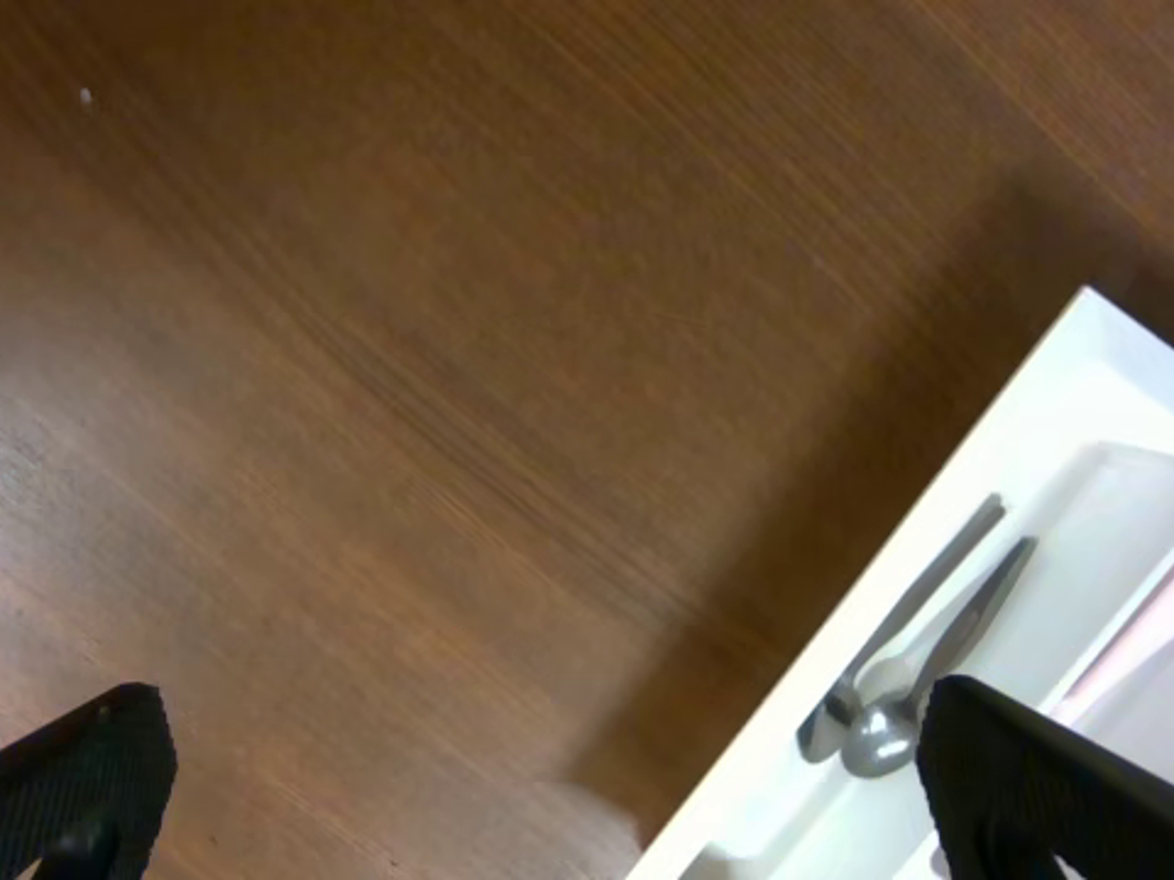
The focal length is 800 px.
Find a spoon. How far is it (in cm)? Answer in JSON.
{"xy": [884, 734], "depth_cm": 35.4}
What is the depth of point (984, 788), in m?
0.083
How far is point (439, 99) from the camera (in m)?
0.334
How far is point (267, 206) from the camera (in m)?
0.342
